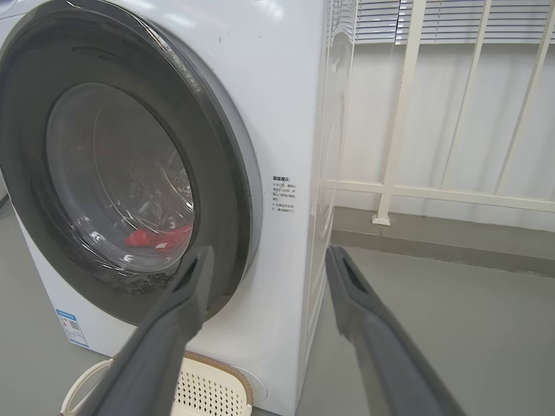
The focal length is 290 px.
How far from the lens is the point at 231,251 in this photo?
14.30 inches

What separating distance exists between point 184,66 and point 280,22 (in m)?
0.109

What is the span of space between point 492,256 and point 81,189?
138.1 cm

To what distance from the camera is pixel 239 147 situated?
1.080ft

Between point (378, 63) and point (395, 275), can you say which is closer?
point (395, 275)

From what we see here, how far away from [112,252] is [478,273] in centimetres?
126.5

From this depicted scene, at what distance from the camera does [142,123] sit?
0.447 metres

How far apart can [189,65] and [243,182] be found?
0.135 m

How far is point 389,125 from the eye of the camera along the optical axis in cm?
134.9

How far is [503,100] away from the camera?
1.192 metres

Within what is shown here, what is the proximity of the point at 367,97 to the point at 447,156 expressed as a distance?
1.423ft

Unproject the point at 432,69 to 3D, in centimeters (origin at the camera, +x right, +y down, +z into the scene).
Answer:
(64.6, -57.9, 125.5)

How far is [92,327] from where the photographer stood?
623 millimetres

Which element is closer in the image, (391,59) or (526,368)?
(526,368)

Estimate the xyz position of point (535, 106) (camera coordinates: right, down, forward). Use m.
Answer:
(0.994, -0.393, 1.138)

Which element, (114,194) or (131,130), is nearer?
(131,130)

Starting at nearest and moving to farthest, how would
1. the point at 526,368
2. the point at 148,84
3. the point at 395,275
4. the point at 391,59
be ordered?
1. the point at 148,84
2. the point at 526,368
3. the point at 395,275
4. the point at 391,59

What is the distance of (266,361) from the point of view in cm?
49.4

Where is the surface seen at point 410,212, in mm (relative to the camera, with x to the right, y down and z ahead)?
(662, 25, 1456)

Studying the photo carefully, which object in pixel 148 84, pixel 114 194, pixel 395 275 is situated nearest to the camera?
pixel 148 84

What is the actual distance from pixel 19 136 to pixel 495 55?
5.030ft

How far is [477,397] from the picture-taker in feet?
2.030

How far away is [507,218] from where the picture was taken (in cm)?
132.9
